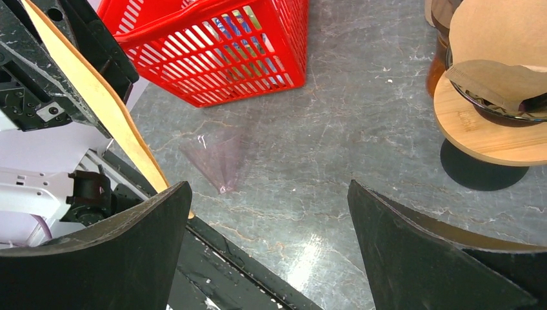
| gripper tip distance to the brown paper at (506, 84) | 17 centimeters |
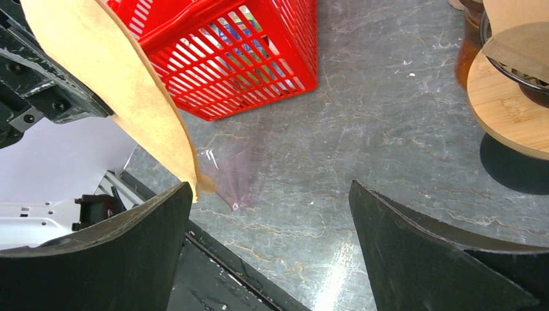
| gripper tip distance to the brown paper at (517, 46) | 14 centimeters |
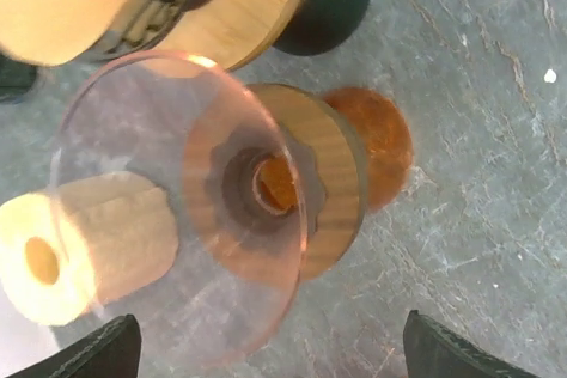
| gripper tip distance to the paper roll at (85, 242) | 11 centimeters |
